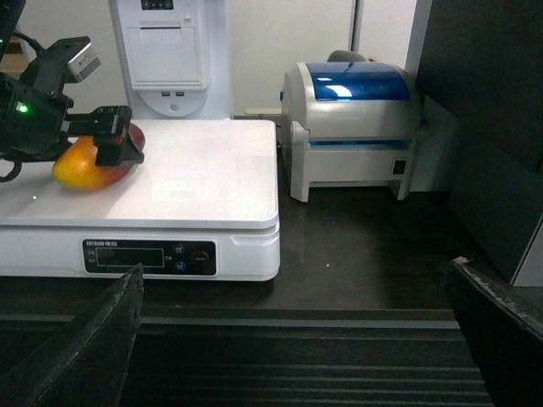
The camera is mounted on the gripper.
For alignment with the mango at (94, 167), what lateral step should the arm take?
left 18 centimeters
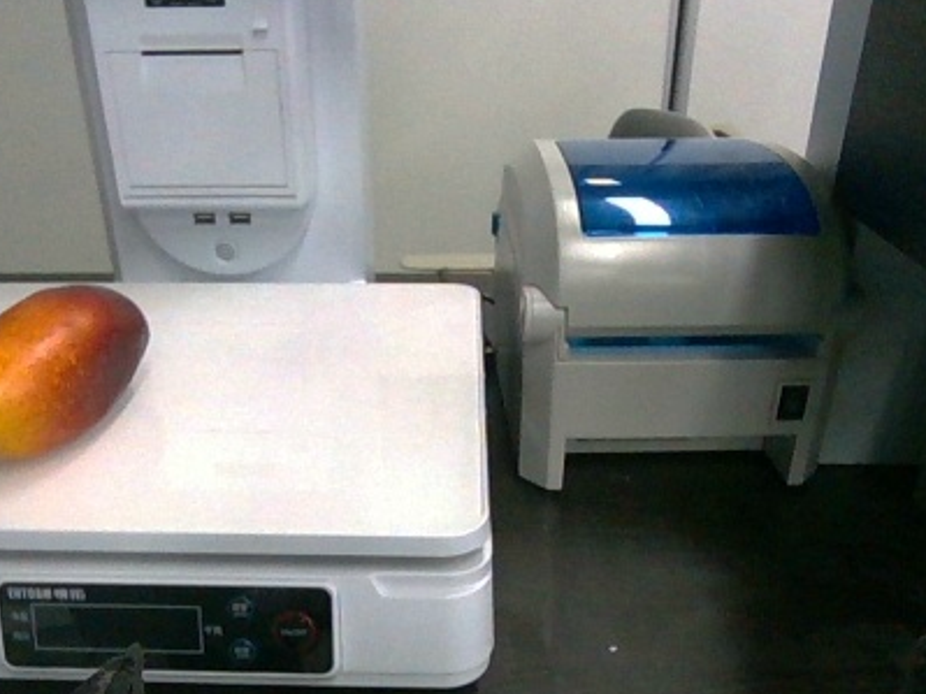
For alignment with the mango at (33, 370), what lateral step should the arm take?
left 17 centimeters
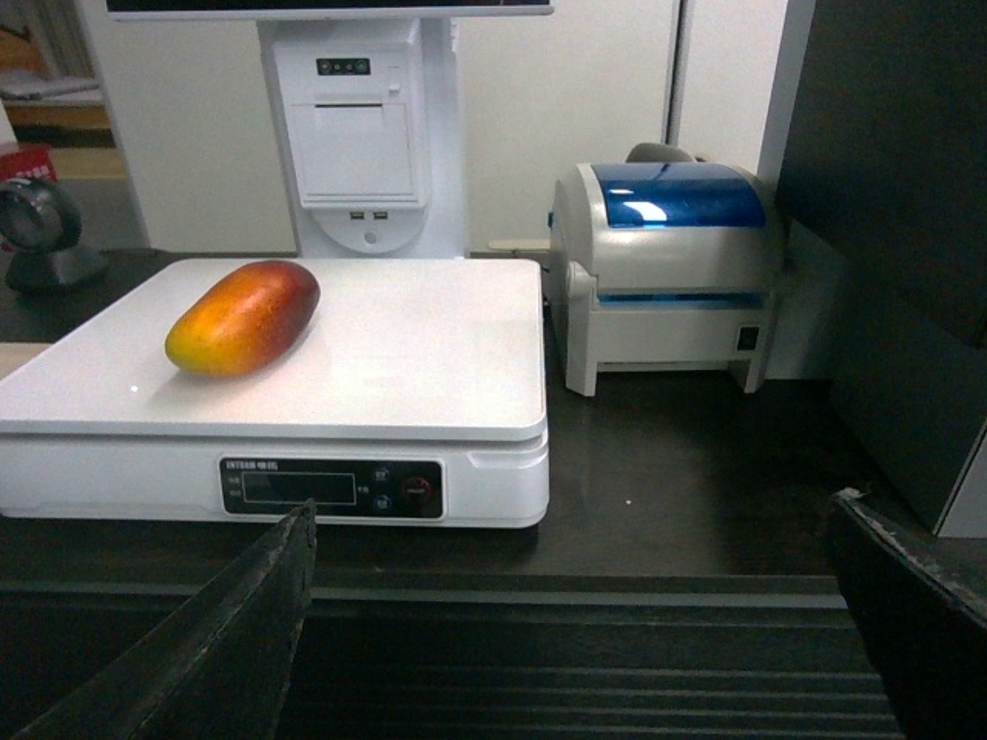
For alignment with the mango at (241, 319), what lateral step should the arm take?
left 17 centimeters
